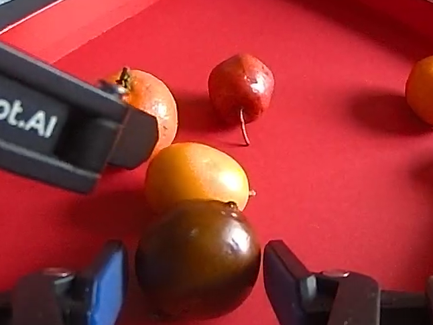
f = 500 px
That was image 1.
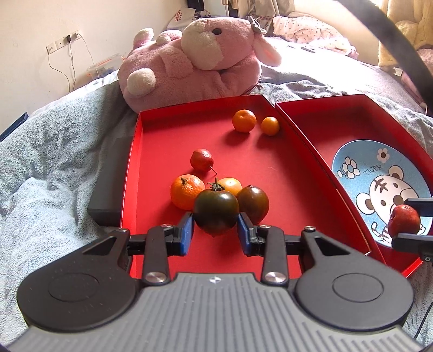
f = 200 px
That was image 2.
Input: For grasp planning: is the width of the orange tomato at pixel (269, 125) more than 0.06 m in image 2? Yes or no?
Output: No.
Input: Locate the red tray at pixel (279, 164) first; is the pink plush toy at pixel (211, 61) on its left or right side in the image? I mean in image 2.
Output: left
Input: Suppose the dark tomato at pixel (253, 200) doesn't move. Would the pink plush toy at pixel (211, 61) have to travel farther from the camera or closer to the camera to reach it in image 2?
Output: closer
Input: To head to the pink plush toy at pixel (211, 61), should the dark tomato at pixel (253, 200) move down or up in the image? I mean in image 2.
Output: up
